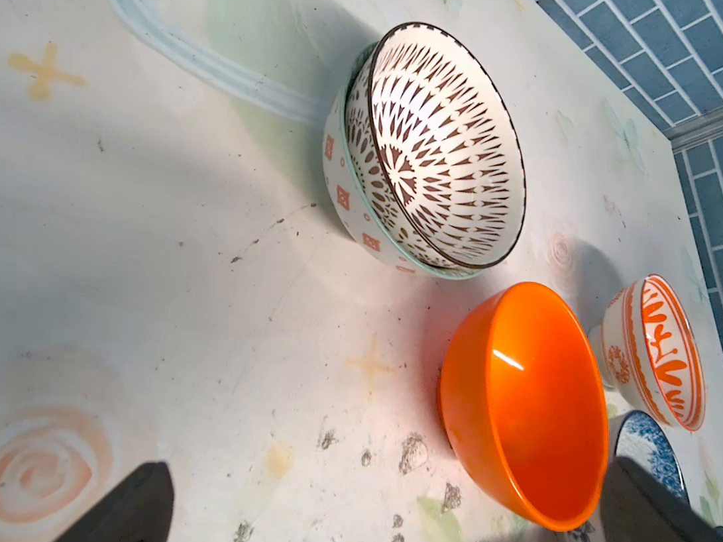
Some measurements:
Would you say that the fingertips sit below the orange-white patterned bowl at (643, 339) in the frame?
Yes
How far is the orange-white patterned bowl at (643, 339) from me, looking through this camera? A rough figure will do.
323 mm
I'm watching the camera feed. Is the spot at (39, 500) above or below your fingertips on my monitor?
Below
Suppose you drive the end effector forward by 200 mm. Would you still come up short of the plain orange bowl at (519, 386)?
No
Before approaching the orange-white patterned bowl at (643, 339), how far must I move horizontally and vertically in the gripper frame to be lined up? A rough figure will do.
Right 189 mm and down 134 mm
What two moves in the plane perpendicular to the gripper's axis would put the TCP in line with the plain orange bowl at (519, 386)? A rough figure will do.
Right 82 mm and down 121 mm
